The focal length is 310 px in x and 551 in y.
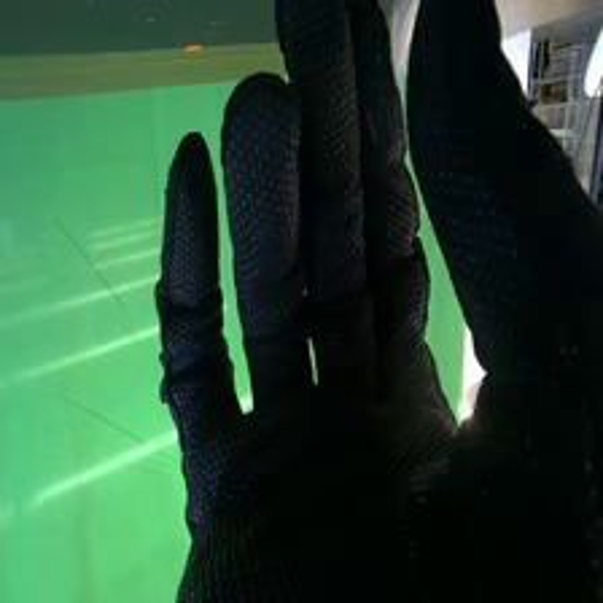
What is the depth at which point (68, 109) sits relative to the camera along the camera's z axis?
62.4 centimetres

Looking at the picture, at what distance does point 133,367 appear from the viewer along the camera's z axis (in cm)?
73.3

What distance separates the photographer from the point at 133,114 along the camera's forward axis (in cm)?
67.1

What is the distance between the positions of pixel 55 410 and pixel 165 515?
0.298 meters

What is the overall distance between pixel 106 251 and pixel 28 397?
0.813 feet

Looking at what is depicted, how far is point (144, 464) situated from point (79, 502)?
0.149 m

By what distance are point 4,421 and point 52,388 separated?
9.8 cm

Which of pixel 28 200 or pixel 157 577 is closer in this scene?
pixel 28 200

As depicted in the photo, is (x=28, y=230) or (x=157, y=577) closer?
(x=28, y=230)

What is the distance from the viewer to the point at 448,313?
3.635ft

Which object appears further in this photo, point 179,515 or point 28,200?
point 179,515

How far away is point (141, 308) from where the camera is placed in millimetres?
724

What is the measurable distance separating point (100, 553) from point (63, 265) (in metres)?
0.424

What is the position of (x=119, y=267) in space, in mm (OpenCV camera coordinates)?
(-424, -40, 694)

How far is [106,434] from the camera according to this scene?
73.2 centimetres

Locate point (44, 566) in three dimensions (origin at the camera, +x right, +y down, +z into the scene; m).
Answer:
(-0.631, 0.365, 0.732)

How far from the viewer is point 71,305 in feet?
2.198

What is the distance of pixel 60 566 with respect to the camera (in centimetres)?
74.3

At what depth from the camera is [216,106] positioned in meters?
0.745

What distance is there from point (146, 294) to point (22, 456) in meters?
0.335

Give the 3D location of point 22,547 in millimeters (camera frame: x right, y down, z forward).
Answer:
(-662, 329, 712)
